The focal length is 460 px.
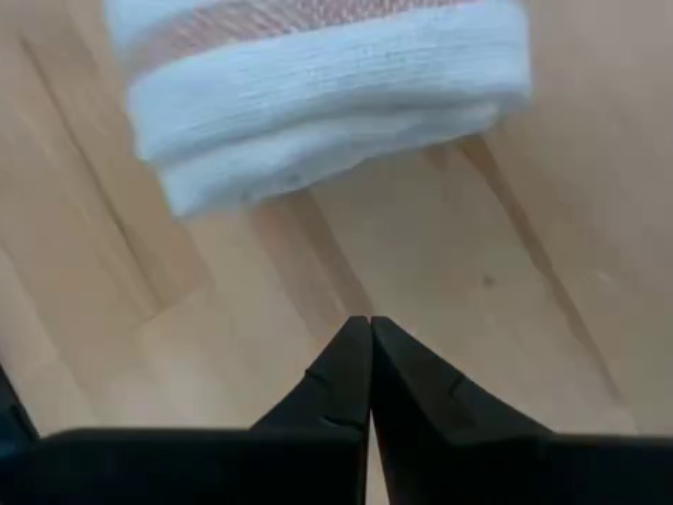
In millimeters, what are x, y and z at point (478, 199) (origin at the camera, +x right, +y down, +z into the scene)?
(36, -13, 114)

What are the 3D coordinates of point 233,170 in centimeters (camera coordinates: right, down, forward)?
(-2.3, -1.8, 9.9)

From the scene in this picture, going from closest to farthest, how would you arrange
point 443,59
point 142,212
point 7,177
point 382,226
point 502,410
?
point 502,410, point 443,59, point 382,226, point 142,212, point 7,177

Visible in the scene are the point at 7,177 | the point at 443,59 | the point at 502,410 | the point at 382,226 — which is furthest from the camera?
the point at 7,177

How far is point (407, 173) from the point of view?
11.9 cm

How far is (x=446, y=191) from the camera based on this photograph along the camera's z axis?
0.382 feet

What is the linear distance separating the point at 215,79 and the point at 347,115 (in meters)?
0.03

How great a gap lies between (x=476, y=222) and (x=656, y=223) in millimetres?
39

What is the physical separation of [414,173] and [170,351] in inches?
4.28

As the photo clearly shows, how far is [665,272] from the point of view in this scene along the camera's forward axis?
0.10 meters

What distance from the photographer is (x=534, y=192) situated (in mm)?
109

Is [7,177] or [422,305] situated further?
[7,177]

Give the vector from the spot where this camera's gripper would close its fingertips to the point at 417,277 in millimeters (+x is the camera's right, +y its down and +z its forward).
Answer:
(13, -12, 15)

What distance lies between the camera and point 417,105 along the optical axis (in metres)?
0.10

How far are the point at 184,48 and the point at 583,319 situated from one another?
0.11 meters

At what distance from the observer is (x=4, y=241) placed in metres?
0.19

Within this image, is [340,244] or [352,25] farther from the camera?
[340,244]

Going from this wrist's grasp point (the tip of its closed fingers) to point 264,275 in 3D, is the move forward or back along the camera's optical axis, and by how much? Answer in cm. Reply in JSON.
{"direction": "forward", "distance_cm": 3.3}

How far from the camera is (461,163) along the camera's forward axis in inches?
4.48

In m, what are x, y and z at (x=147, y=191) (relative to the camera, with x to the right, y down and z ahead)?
(-0.064, -0.021, 0.153)

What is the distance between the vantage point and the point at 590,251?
0.11 meters

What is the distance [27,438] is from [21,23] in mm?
180

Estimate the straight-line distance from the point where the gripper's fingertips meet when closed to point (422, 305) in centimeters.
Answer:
2.2

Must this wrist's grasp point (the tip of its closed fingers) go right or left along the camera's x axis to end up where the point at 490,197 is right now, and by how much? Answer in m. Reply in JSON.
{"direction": "right", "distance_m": 0.029}

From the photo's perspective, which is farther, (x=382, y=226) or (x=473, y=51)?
(x=382, y=226)

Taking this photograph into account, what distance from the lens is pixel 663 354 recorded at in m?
0.11

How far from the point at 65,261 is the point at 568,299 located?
0.18m
